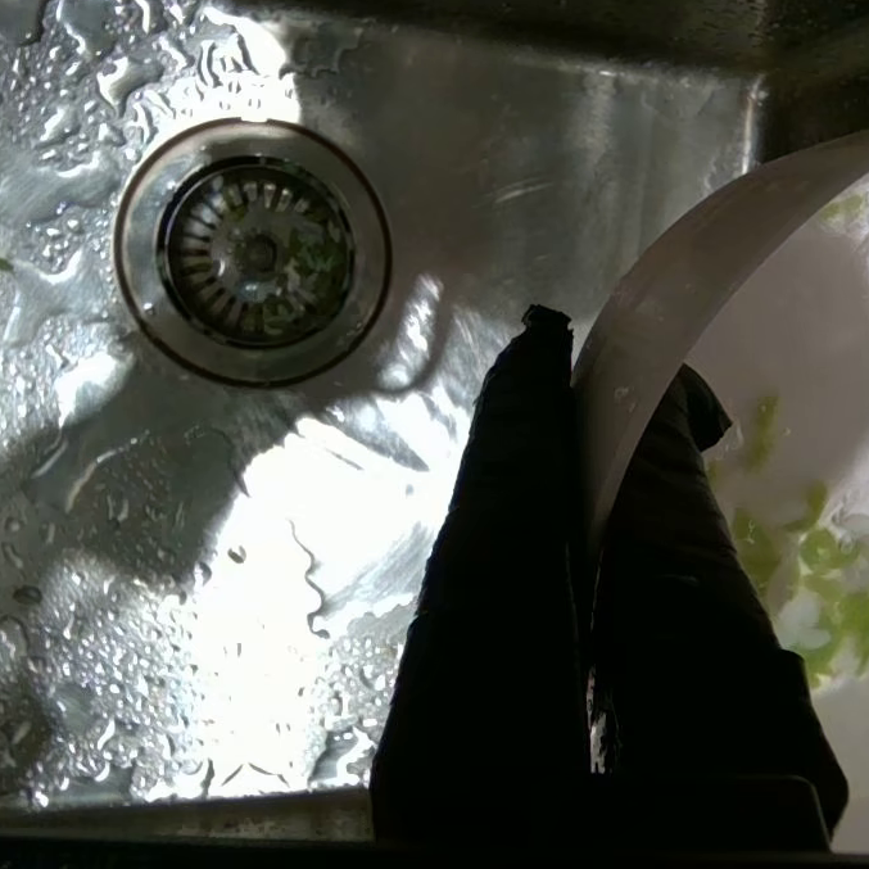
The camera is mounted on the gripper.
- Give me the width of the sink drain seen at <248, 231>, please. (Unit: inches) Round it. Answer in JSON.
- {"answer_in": 5}
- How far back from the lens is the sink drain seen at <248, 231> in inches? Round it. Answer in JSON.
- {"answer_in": 14}
